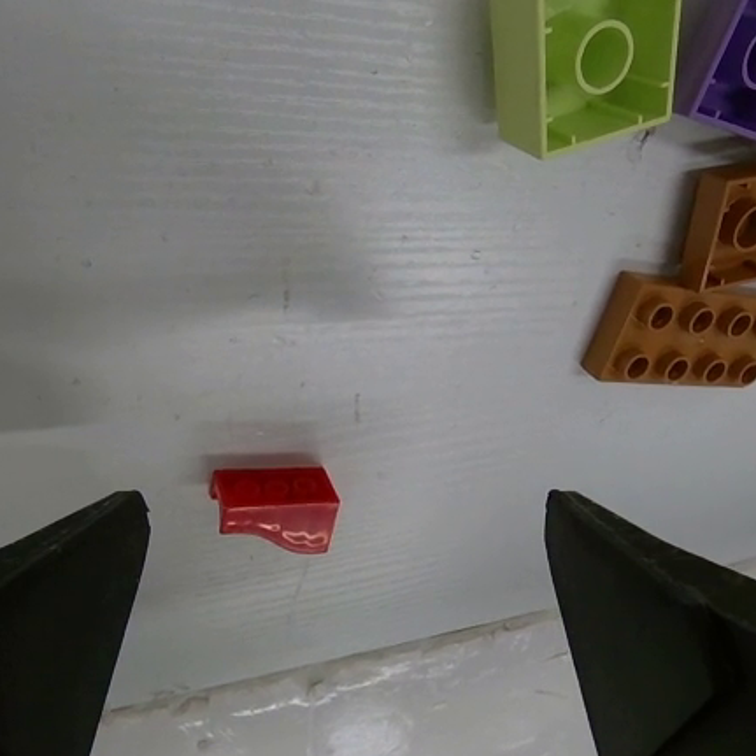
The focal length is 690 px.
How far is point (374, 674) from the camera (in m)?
0.261
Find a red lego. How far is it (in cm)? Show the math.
Pixel: (286, 507)
Edges: (220, 510), (337, 510)
Size in pixels = 337 - 220 = 117 px
Physical size ~ 3.1 cm
Distance from the camera = focal length * physical size / size in pixels = 690 * 3.1 / 117 = 18.3 cm
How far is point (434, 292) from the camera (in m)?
0.176
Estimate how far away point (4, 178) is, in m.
0.130
